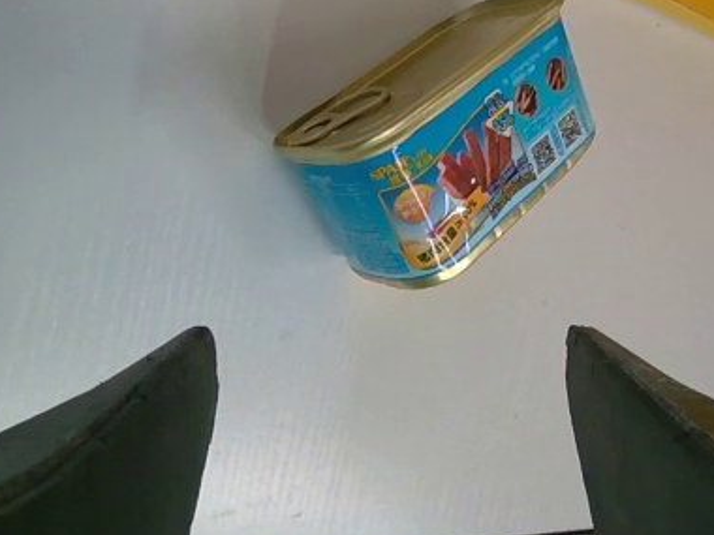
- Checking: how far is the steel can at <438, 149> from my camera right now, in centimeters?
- Around 20.1 centimeters.
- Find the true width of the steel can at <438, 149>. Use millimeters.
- It measures about 93 millimeters.
